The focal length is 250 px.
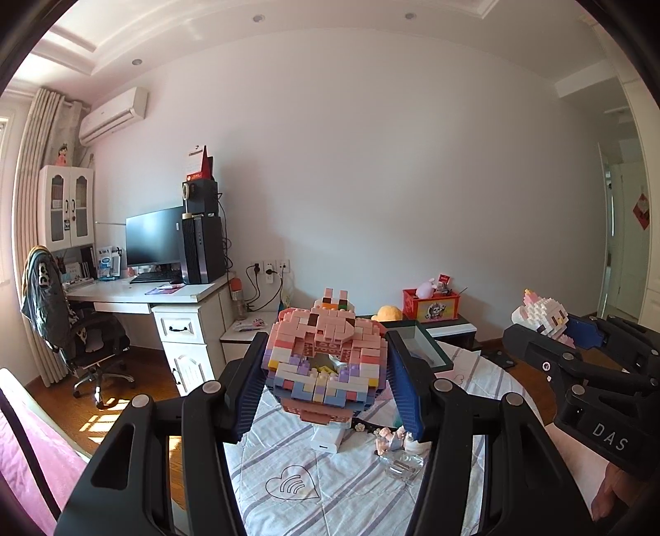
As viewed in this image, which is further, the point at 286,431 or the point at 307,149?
the point at 307,149

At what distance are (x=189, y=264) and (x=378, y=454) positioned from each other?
128.2 cm

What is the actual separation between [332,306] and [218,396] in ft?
0.210

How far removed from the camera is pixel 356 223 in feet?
5.075

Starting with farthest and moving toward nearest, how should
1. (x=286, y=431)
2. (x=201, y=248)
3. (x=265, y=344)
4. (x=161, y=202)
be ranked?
(x=161, y=202), (x=201, y=248), (x=286, y=431), (x=265, y=344)

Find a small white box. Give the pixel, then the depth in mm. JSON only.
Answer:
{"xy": [328, 441], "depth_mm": 301}

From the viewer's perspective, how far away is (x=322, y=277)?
5.263 feet

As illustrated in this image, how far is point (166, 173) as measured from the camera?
1481 millimetres

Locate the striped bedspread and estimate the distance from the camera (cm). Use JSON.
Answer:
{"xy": [331, 474], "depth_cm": 25.5}

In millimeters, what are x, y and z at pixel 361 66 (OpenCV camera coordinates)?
(257, -1447, 1348)

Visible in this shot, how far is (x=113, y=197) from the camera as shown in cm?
150.3

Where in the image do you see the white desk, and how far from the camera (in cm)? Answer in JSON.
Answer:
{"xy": [196, 292], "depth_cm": 110.4}

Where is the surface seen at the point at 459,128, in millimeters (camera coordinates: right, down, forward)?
(966, -1032, 1425)

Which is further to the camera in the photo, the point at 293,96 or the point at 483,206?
the point at 483,206

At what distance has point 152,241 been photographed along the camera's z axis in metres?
1.398

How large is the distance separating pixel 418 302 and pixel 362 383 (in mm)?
1440

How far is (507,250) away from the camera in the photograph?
1.572 m

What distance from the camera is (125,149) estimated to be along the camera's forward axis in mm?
1434

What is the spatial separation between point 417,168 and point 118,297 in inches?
78.25

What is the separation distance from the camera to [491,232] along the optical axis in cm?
155.1

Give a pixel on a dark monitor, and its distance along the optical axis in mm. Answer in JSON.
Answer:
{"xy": [153, 236], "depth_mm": 1394}
